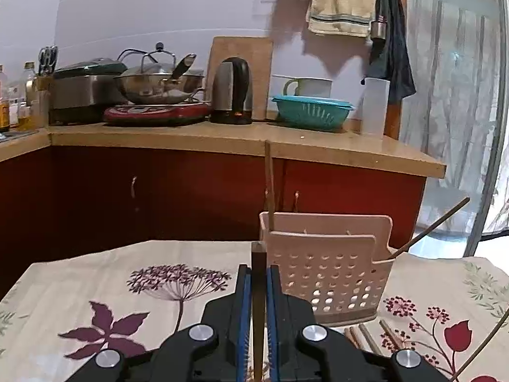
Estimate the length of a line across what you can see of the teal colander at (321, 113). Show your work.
True size ~ 23.7 cm
Edge pixels: (277, 109), (346, 116)
Apparent size = sqrt((346 - 277)**2 + (116 - 109)**2) = 69 px
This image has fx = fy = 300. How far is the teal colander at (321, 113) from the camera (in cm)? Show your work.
Distance = focal length * true size / apparent size = 300 * 23.7 / 69 = 103.0 cm
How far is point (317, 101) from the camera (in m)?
0.915
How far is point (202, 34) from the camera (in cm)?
113.6
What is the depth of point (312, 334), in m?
0.074
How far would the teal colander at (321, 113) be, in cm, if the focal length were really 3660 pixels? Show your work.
Distance = focal length * true size / apparent size = 3660 * 23.7 / 69 = 1257.1 cm
